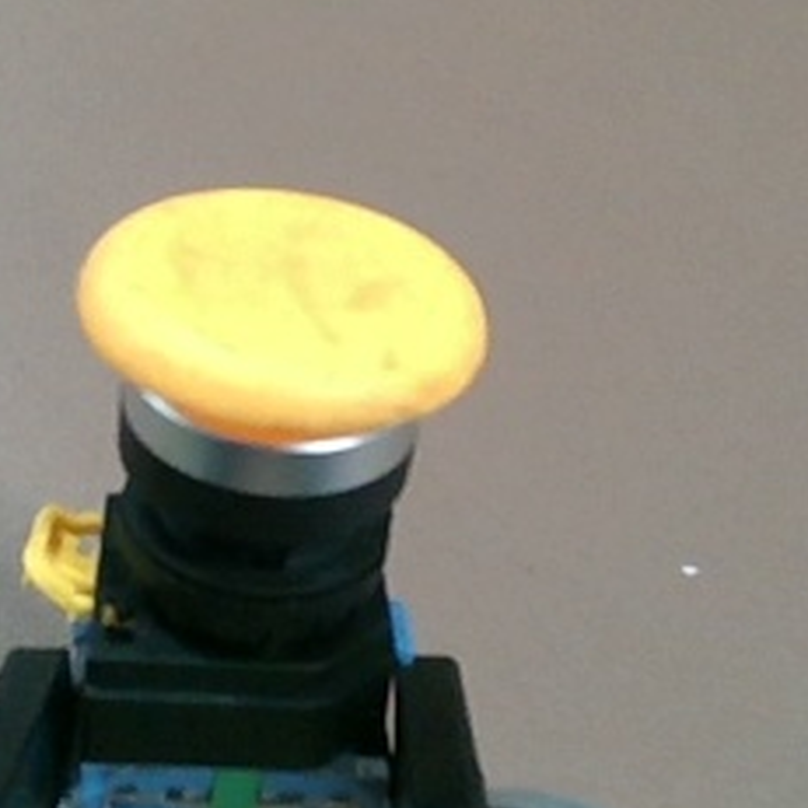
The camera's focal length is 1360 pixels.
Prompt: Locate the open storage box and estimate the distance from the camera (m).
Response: The camera can't see the open storage box from here.

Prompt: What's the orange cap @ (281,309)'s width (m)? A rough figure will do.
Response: The estimated width of the orange cap @ (281,309) is 0.04 meters.

